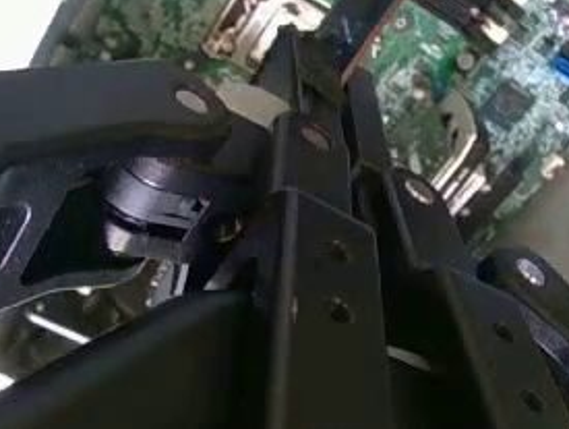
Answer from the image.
viewer distance to pixel (71, 106): 9.4 centimeters.
viewer distance to pixel (315, 322): 8.0 centimeters.
viewer distance to pixel (561, 187): 42.8 centimeters.
viewer distance to pixel (162, 7): 38.8 centimeters.
viewer distance to pixel (230, 208): 11.2 centimeters.
viewer distance to pixel (36, 208): 9.2 centimeters.
